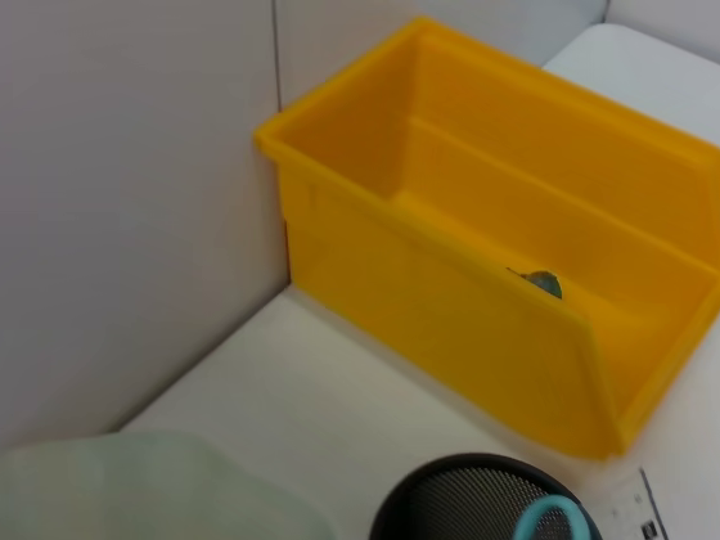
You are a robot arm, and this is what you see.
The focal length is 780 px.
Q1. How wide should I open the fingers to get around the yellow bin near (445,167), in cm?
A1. 22.7 cm

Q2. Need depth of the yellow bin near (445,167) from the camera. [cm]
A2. 48.7 cm

